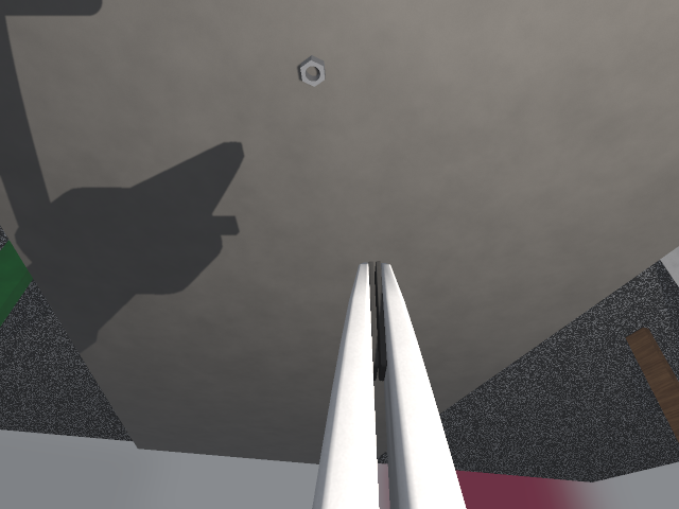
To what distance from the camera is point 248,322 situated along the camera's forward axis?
656 mm

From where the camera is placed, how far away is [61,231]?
49.1 centimetres

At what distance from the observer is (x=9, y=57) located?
1.064 feet

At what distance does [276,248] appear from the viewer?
0.505 m

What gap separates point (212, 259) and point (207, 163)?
6.45 inches

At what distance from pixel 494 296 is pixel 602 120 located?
0.957 ft

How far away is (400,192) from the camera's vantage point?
1.397 ft

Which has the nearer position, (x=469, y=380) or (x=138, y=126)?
(x=138, y=126)

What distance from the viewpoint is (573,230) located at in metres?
0.464

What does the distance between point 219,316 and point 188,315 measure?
5.2 cm

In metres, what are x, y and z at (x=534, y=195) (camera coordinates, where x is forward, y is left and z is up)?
(0.424, -0.218, 0.066)

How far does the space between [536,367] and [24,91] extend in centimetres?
262.0

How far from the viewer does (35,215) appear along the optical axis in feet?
1.541

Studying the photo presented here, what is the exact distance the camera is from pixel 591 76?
0.324 meters

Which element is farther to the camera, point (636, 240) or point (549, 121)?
point (636, 240)

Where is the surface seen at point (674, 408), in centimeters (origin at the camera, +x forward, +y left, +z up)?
(172.3, -151.9, -70.1)
